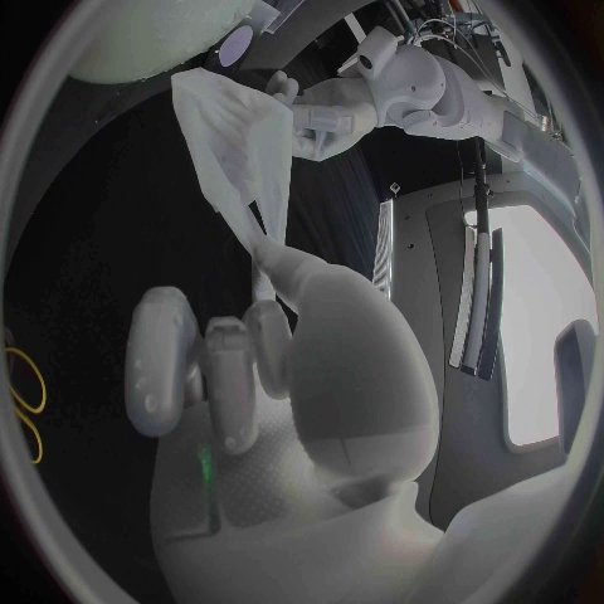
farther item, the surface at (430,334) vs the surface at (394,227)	The surface at (394,227).
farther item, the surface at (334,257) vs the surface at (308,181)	The surface at (334,257).
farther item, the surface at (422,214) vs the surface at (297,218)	The surface at (422,214).
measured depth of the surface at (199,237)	50.9 centimeters.
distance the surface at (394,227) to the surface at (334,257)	149.3 centimeters.
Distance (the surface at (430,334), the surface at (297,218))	129.3 centimeters.
